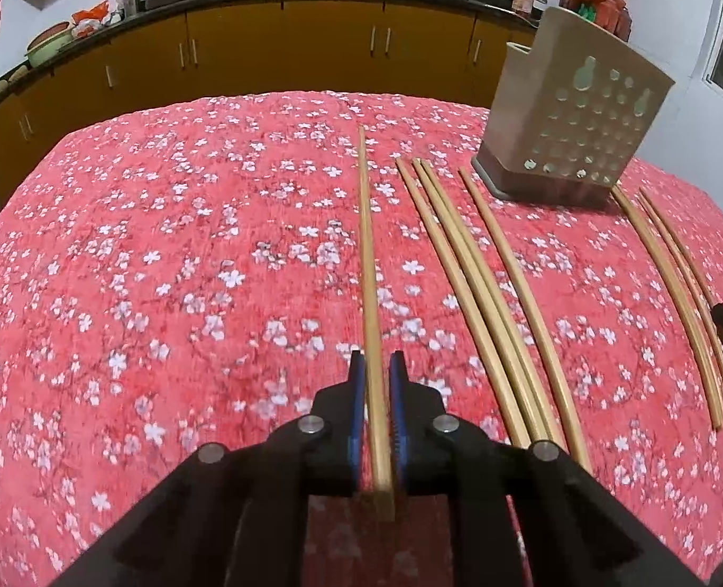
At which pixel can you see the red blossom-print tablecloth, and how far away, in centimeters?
[167, 282], 14.7 centimeters

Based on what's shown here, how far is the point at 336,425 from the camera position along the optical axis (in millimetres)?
80

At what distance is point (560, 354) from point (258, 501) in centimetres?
14.8

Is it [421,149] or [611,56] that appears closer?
[611,56]

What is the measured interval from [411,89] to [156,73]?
1.082 meters

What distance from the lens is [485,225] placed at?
19.0 centimetres

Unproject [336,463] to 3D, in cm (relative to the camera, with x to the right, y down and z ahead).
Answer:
(-0.6, 3.9, 6.8)

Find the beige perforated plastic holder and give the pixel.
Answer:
[574,123]

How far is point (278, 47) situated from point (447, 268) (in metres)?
1.252

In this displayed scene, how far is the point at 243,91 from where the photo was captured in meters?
1.070

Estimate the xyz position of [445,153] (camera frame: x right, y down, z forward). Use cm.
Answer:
(6.8, -11.4, 24.1)

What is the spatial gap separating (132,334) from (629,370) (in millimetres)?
261

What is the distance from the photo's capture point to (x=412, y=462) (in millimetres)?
68

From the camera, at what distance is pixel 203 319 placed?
13.7cm

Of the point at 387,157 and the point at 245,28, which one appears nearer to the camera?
the point at 387,157

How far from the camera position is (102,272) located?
0.145m

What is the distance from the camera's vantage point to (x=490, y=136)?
20.6 cm

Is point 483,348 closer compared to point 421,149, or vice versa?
point 483,348

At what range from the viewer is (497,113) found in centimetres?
19.0
